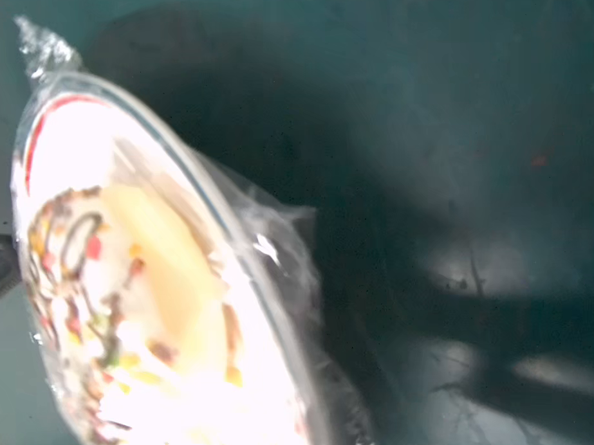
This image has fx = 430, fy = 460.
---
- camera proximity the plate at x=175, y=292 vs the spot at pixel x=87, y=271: the plate at x=175, y=292
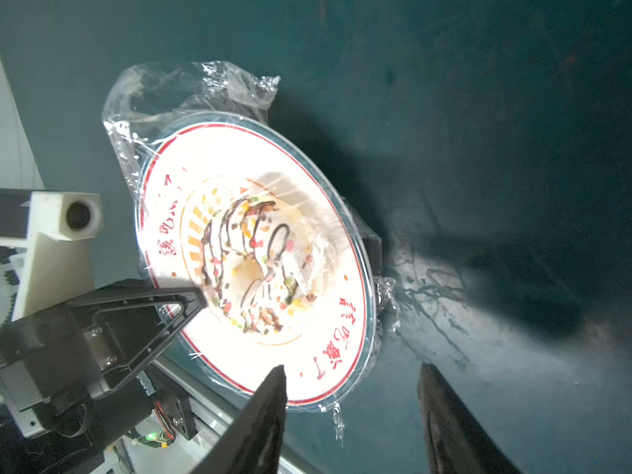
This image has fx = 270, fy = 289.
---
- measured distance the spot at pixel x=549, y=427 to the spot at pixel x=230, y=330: 18 centimetres
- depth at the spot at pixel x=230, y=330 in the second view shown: 19 centimetres
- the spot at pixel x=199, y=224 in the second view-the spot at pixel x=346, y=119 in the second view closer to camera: the spot at pixel x=346, y=119 in the second view
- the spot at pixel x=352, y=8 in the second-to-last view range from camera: 10 centimetres
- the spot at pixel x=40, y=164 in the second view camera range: 49 centimetres
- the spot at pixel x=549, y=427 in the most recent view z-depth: 10 centimetres
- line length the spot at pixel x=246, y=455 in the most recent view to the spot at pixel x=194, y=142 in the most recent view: 14 centimetres
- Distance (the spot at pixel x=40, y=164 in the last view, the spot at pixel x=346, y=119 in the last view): 60 centimetres
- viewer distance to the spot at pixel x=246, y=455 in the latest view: 7 centimetres
